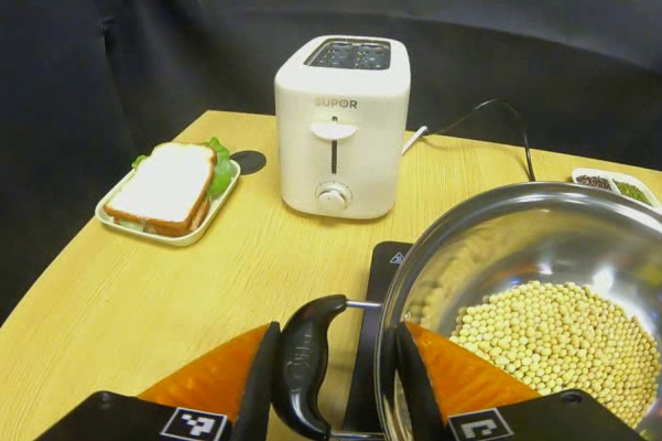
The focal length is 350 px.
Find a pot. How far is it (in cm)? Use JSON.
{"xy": [559, 233], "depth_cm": 21.8}
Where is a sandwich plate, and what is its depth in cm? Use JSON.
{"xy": [123, 227], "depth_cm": 30.6}
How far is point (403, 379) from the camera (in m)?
0.104
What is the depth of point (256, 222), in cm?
34.6
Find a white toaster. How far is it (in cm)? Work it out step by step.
Pixel: (344, 78)
Endpoints: (277, 120), (404, 131)
Apparent size = sqrt((404 - 277)^2 + (131 - 120)^2) = 127 px
Actual size: about 10.5 cm
Depth = focal length * actual size / apparent size = 350 * 10.5 / 127 = 28.9 cm
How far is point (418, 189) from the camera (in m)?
0.410
